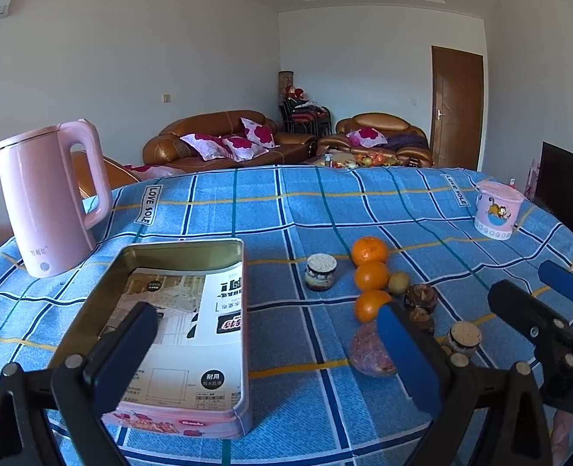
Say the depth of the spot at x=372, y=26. roughly 312.0 cm
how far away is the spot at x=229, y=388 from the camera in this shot roughly 17.2 cm
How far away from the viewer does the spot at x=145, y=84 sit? roughly 204.7 cm
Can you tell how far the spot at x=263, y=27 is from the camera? roughly 335.0 cm
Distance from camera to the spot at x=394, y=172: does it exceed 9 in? yes
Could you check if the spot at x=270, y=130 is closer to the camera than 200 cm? no
